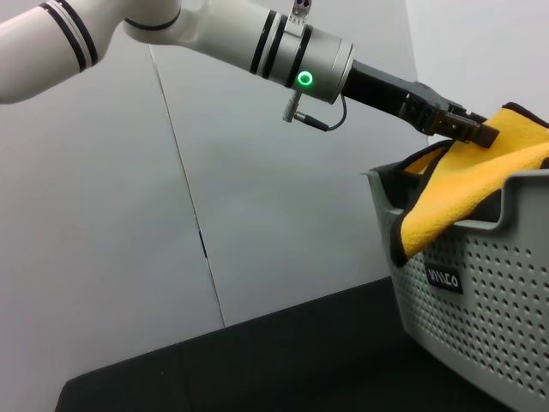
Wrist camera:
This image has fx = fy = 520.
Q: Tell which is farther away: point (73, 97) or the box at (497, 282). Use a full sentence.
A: When point (73, 97) and the box at (497, 282) are compared by camera distance, the farther is point (73, 97).
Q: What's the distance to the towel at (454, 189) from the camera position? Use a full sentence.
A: The towel at (454, 189) appears at a camera distance of 42.1 centimeters.
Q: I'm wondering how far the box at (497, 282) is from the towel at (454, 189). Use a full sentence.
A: The vector from the towel at (454, 189) to the box at (497, 282) has a length of 8.4 centimeters.
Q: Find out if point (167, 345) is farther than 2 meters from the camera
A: no
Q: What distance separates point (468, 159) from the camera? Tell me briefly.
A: From the lens, point (468, 159) is about 45.9 centimeters away.
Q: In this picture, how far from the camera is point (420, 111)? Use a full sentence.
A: From the viewpoint of this photo, point (420, 111) is 45.4 centimeters away.
